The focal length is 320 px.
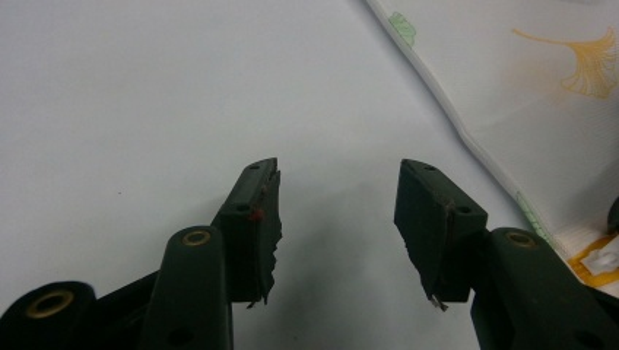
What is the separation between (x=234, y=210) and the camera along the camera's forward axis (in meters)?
0.076

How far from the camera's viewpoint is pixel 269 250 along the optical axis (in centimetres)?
8.6

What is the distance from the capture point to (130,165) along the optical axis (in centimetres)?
15.0

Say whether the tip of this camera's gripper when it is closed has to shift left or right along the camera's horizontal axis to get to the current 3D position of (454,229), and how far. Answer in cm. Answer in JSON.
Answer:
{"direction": "right", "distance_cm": 2.3}

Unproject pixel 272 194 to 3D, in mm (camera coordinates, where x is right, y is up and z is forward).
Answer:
(-11, -6, 94)

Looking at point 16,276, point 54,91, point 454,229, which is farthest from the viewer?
point 54,91

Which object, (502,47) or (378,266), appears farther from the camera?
(502,47)

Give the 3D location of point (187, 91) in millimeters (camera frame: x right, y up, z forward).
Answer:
(-66, 45, 170)

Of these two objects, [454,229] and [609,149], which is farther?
[609,149]

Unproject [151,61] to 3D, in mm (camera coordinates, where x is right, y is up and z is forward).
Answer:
(-90, 64, 179)

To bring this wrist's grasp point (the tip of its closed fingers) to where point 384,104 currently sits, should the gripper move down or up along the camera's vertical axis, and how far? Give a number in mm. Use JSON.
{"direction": "up", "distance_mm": 40}

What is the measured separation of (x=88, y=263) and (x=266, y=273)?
94mm

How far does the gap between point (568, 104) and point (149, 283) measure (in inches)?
8.18

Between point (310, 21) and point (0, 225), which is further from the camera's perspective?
point (310, 21)

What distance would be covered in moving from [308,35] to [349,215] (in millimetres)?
114

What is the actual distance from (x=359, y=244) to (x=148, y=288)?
88 millimetres

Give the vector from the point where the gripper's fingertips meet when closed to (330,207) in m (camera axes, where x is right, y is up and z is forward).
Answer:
(0.000, -0.013, 0.031)

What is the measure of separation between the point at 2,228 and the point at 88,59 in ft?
0.326

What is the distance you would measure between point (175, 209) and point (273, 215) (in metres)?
0.068

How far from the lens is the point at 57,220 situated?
0.452 ft

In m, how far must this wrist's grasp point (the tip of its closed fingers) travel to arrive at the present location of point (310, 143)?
0.049

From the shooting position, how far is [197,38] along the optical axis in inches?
7.38

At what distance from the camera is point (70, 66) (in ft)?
0.580

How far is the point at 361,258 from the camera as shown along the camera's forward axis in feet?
0.435

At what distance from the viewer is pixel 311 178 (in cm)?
14.8

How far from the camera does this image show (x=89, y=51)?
0.182 m

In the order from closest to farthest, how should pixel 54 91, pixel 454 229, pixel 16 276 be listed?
pixel 454 229 → pixel 16 276 → pixel 54 91
